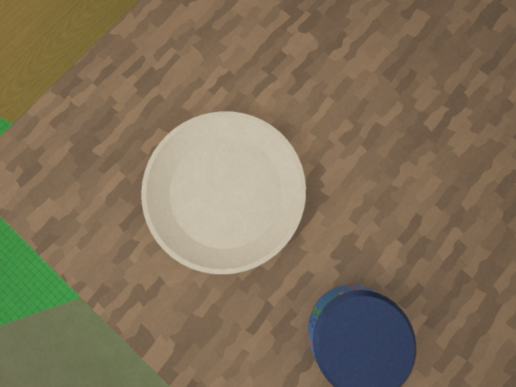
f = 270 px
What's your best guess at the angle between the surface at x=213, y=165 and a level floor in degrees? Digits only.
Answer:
0
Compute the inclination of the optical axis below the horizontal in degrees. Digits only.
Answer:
81
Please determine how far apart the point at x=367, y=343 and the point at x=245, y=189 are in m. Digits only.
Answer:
0.169
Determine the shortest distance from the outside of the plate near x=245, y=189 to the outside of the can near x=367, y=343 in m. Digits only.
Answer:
0.059
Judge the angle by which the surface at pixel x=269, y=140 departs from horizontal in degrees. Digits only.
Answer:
40
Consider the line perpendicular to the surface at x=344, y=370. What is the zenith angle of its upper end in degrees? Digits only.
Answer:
0
